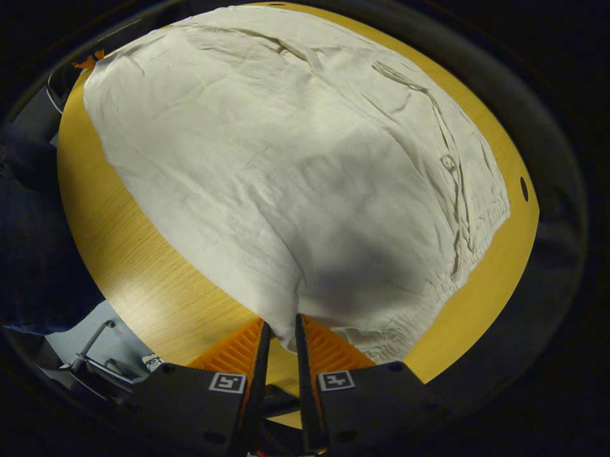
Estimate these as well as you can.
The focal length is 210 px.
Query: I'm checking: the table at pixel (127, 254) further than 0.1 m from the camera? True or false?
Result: True
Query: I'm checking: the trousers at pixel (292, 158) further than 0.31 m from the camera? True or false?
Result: False
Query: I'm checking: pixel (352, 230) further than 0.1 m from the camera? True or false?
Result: True
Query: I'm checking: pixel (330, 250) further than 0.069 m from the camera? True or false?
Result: True
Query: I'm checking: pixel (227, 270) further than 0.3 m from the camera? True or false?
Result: False
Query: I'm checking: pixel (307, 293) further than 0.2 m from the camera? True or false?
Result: False
